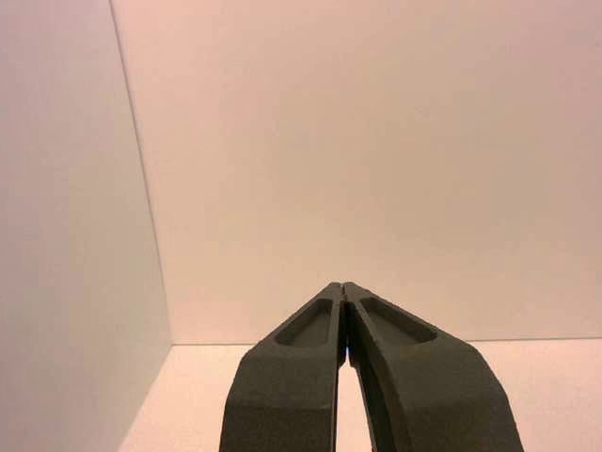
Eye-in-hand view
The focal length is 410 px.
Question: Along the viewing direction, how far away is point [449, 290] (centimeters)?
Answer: Maybe 63.9cm.

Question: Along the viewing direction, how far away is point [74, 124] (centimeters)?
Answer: Maybe 46.1cm.

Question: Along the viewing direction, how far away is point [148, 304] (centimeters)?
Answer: Maybe 61.2cm.

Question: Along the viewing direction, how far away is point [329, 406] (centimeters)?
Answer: Maybe 7.0cm.

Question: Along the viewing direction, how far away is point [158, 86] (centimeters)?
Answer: Maybe 55.0cm.

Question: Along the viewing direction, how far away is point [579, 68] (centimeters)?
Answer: Maybe 51.7cm.

